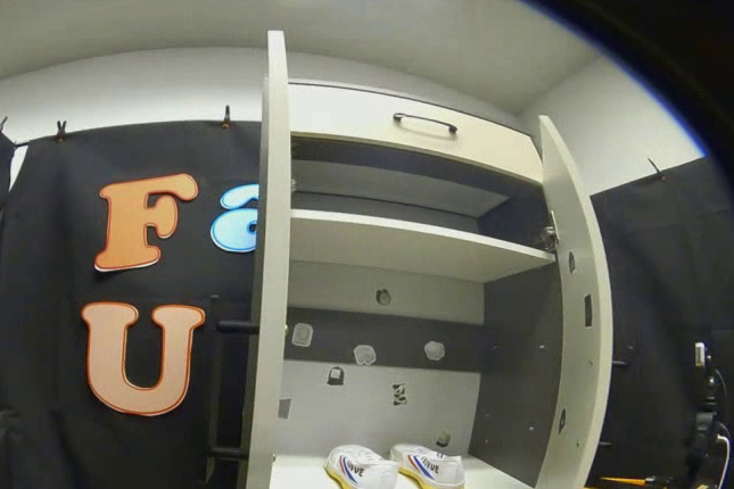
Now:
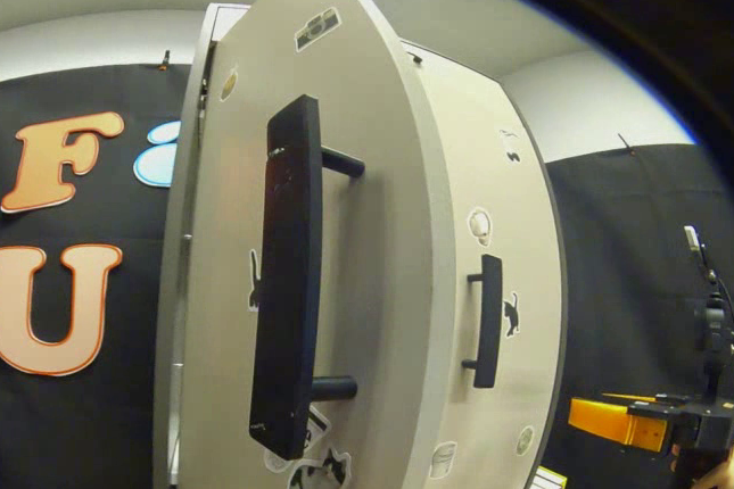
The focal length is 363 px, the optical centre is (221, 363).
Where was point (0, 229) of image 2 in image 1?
[95, 285]
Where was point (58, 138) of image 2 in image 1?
[140, 199]
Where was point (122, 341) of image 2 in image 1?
[206, 388]
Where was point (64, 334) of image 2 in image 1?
[154, 381]
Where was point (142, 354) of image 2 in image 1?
[223, 399]
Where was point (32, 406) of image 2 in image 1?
[122, 439]
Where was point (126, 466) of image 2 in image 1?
out of view
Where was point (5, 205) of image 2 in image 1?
[98, 264]
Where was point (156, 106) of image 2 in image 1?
[224, 168]
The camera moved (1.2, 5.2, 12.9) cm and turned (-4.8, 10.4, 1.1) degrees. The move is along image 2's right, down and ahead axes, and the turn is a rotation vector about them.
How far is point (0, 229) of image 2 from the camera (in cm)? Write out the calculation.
In image 1: (95, 285)
Lens distortion: too large to triangulate
Depth by eye ~ 67.8 cm
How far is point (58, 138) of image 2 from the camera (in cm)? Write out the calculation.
In image 1: (140, 199)
Lens distortion: too large to triangulate
Depth by eye ~ 67.0 cm
